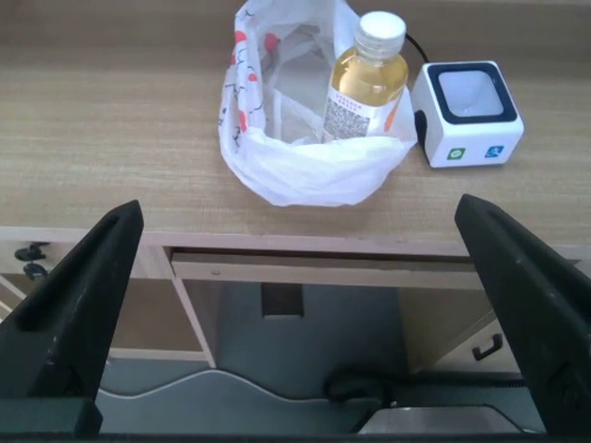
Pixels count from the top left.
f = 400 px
How far off is the point at [543, 106] from whoever took this picture (metres)?
I'd say 0.551 metres.
Okay, the point at [448, 228] versus the point at [397, 139]: which one's closer to the camera?
That's the point at [397, 139].
For my depth test, please say which of the point at [192, 316] and the point at [530, 320] is the farther object.
The more distant is the point at [192, 316].
Where along the depth axis is the point at [371, 291], counting from the camera (metres)?
The depth is 1.117 metres.
How far away from the viewer does the point at [253, 43] sit (metres)?
0.458 metres from the camera.
